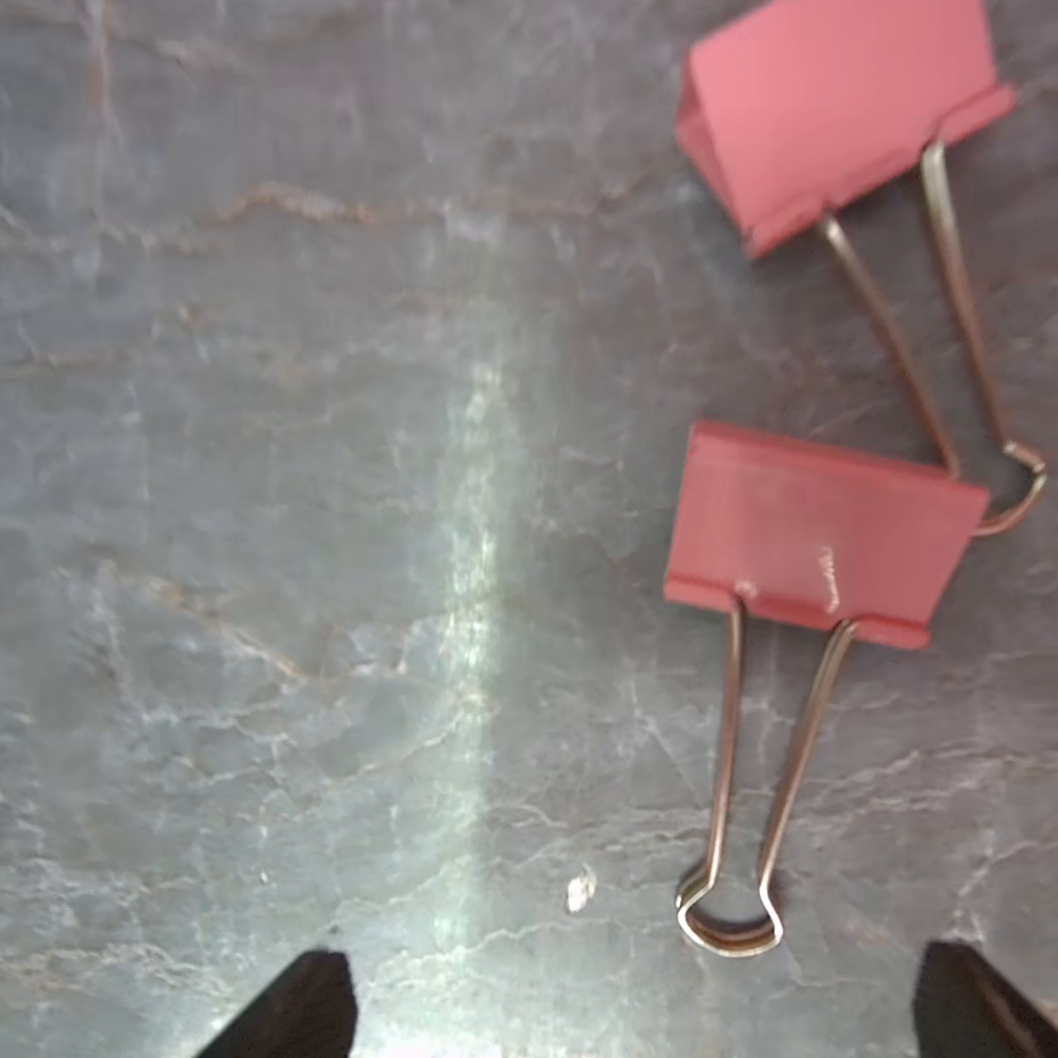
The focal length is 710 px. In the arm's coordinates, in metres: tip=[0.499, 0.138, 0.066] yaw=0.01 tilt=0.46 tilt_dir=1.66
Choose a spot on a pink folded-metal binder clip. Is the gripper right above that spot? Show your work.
Pink folded-metal binder clip: at (837, 88)
Where the gripper would land: (638, 853)
Offset right in the picture ≈ 0.032 m
Offset up in the picture ≈ 0.131 m
Picture right, in the arm's axes = (cos(yaw), sin(yaw)) = (cos(0.01), sin(0.01)) = (1.000, 0.010)
Picture up, in the arm's axes = (-sin(yaw), cos(yaw)) = (-0.010, 1.000)
Move = offset right · picture right + offset up · picture up = 0.032 · (1.000, 0.010) + 0.131 · (-0.010, 1.000) = (0.031, 0.131) m
New position = tip + move = (0.499, 0.138) + (0.031, 0.131) = (0.530, 0.269) m
Distance to move = √(0.031² + 0.131²) = 0.135 m
Lined up (within 0.02 m)? 0.135 ≥ 0.02, so no
